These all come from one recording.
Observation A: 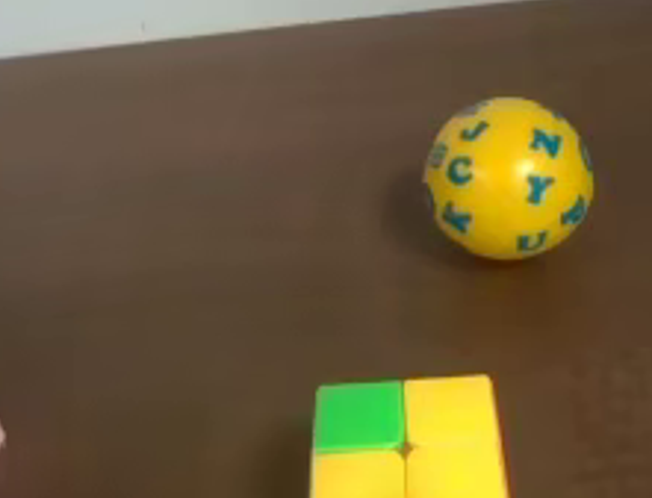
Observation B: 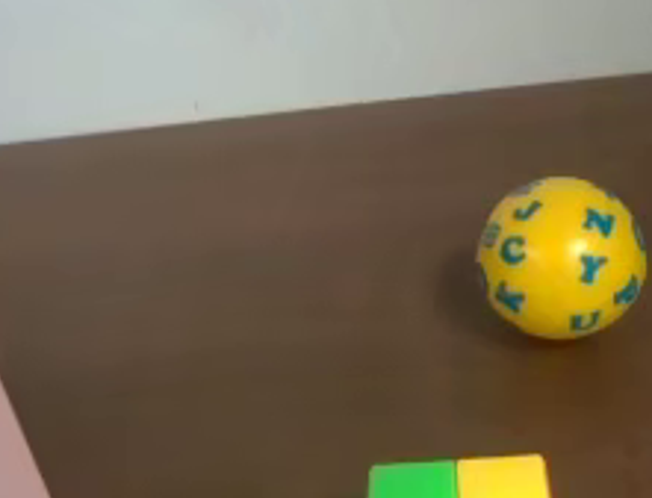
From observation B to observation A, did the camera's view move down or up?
down

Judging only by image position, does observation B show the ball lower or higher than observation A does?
lower

